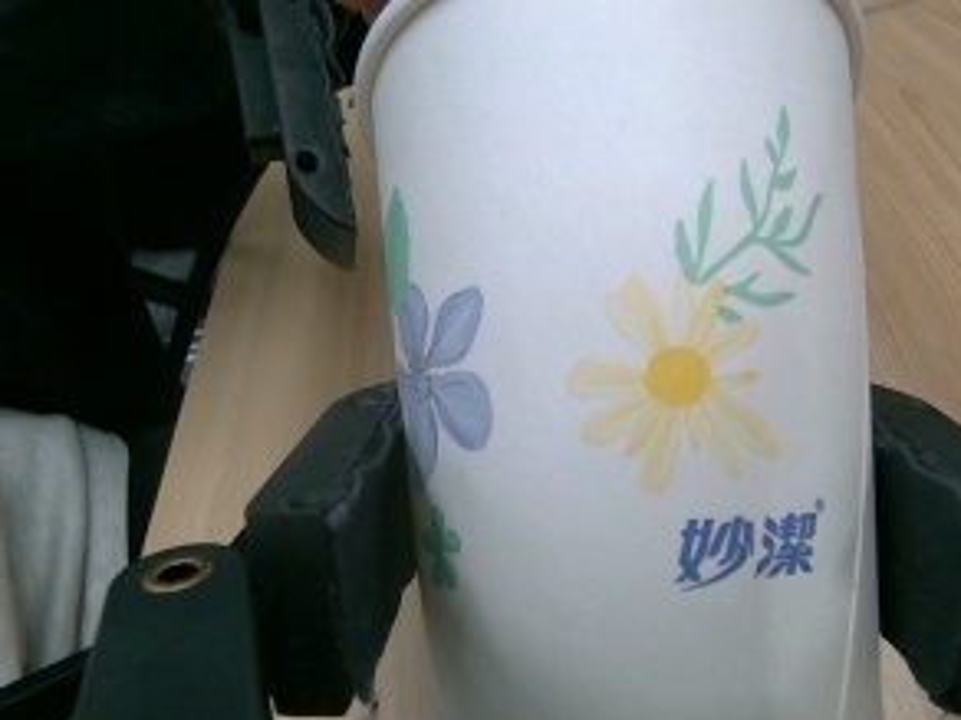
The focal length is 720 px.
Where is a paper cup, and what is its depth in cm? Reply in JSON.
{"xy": [610, 139], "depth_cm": 6.8}
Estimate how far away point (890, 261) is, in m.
0.28
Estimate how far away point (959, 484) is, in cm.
6.9
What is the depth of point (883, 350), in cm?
24.8
